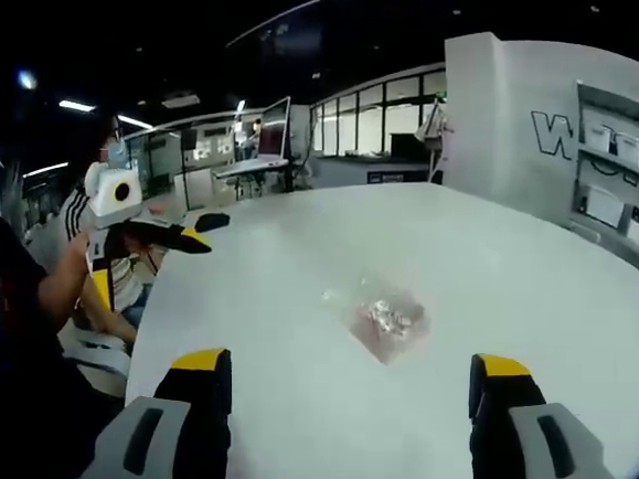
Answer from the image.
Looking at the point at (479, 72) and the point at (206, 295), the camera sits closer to the point at (206, 295).
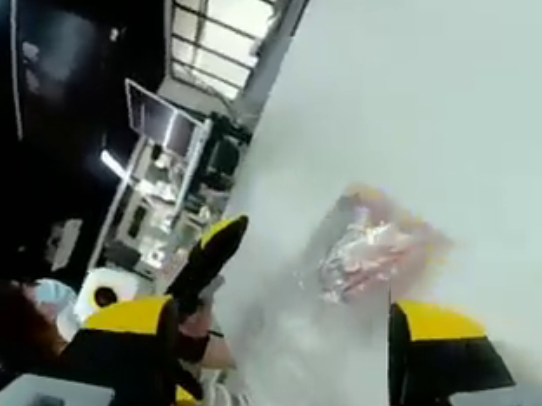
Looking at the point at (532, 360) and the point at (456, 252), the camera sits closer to the point at (532, 360).
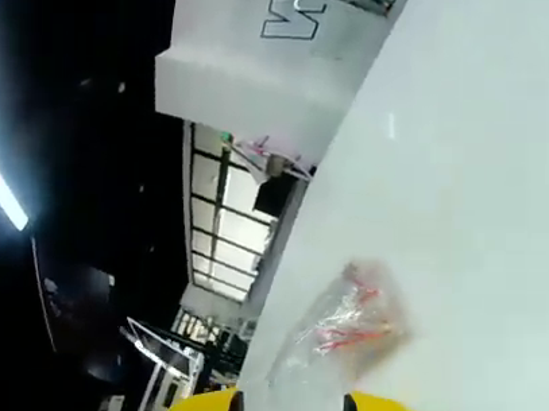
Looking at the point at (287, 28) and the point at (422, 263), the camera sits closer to the point at (422, 263).
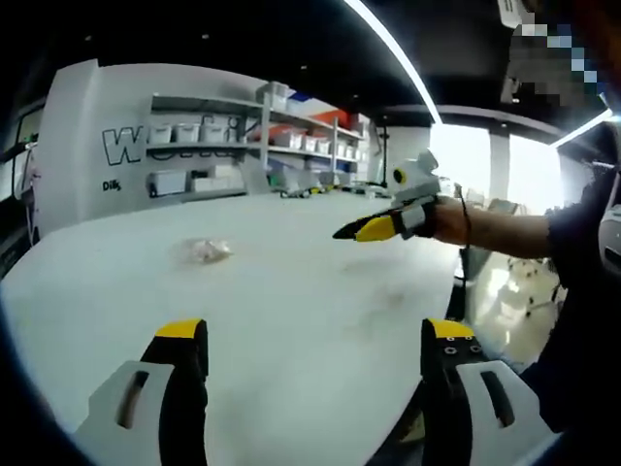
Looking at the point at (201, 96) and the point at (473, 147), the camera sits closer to the point at (201, 96).
